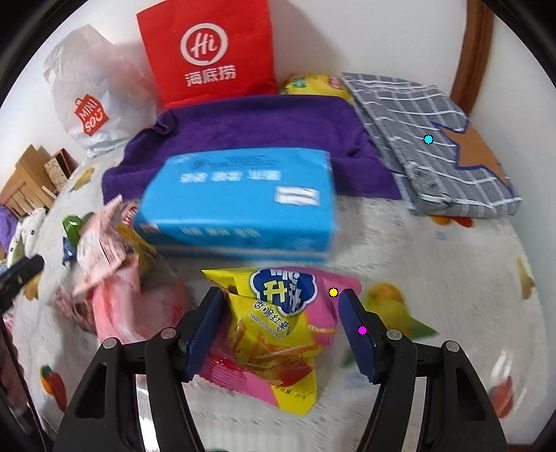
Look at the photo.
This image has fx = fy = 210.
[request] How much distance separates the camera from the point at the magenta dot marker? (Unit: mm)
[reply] 75 mm
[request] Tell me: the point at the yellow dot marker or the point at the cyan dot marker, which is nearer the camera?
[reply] the point at the yellow dot marker
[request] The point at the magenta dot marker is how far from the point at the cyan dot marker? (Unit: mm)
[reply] 316 mm
